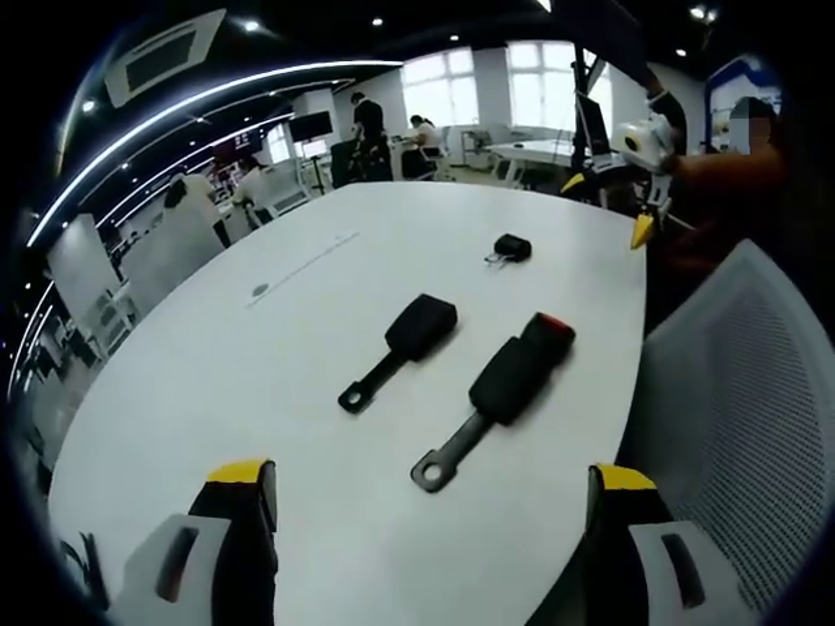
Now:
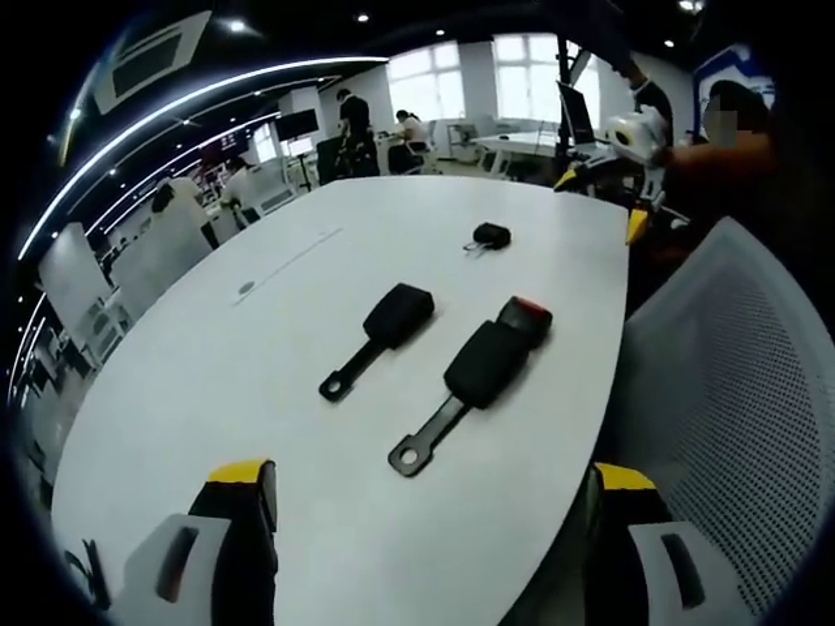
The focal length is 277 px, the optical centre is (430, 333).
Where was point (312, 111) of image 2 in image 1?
[326, 113]
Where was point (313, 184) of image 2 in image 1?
[327, 186]
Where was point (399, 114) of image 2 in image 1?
[414, 119]
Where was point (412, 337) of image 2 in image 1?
[435, 349]
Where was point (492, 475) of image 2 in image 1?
[514, 492]
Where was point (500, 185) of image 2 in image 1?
[517, 195]
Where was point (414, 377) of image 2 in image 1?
[436, 391]
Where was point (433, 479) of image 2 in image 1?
[455, 495]
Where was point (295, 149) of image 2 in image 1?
[309, 150]
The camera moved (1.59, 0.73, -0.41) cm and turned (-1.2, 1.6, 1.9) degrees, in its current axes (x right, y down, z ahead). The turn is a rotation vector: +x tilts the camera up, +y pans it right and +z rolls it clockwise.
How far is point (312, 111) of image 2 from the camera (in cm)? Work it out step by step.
In image 1: (326, 113)
Lens distortion: too large to triangulate
Estimated depth: about 223.5 cm
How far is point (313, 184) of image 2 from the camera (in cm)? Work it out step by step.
In image 1: (327, 186)
Lens distortion: too large to triangulate
Estimated depth: about 271.5 cm
